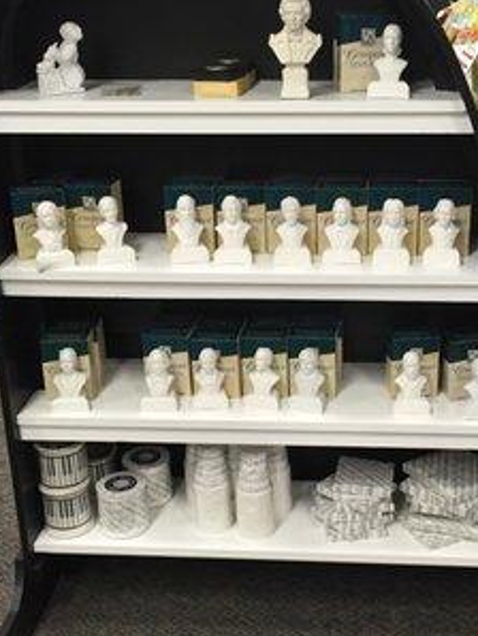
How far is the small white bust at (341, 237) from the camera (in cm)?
196.2
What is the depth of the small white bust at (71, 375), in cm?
209.4
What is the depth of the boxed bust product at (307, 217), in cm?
201.8
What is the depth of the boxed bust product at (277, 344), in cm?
207.4
